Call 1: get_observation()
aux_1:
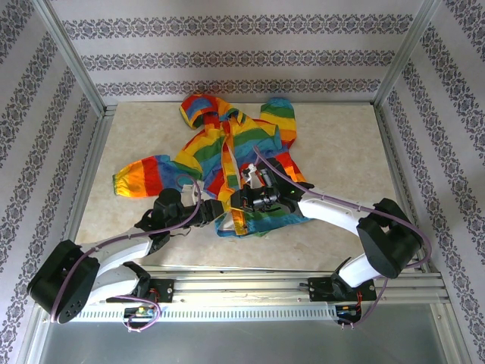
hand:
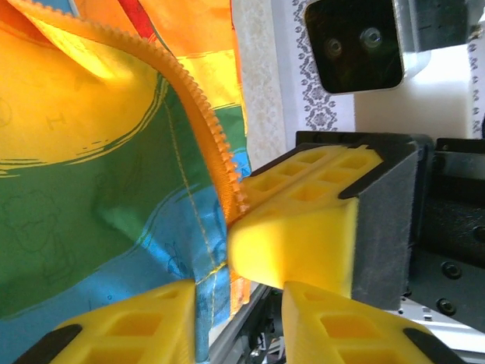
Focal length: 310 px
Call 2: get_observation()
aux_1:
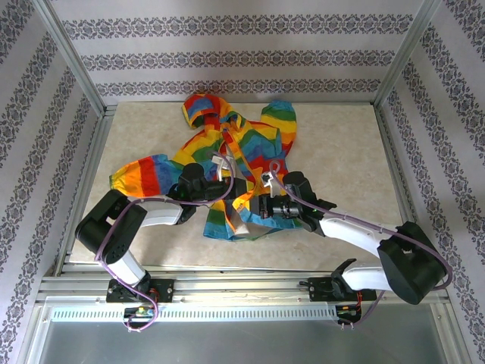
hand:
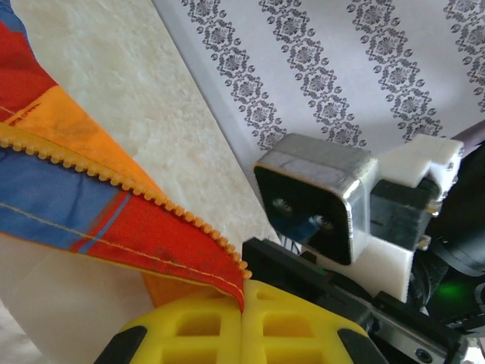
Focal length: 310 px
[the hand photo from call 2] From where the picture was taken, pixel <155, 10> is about 0.575 metres away.
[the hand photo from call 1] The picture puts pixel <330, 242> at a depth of 0.089 metres.
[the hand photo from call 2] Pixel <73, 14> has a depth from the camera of 0.349 metres.
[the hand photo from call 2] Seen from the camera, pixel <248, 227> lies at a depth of 0.537 metres.
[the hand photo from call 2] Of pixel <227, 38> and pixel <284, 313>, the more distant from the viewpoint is pixel <227, 38>.
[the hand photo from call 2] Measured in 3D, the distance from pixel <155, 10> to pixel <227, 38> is 0.146 metres.
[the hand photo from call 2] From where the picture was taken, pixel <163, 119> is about 0.430 metres away.
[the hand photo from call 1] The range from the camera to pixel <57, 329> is 0.062 metres.
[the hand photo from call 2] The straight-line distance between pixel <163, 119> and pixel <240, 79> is 0.266 metres.
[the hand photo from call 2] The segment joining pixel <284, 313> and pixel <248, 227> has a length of 0.468 metres.
